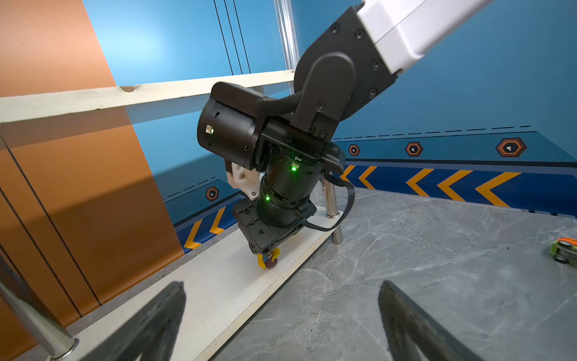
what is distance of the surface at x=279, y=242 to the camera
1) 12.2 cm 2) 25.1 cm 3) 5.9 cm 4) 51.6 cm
2
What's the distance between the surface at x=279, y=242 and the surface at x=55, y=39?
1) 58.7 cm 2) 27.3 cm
1
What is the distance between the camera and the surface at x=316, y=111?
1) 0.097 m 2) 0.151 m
2
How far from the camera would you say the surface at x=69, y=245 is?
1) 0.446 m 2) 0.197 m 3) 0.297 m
1
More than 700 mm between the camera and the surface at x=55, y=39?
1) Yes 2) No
2
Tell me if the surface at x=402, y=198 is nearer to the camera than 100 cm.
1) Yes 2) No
1
